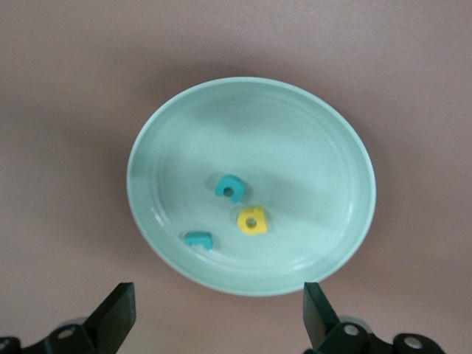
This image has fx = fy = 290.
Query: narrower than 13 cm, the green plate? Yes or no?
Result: no
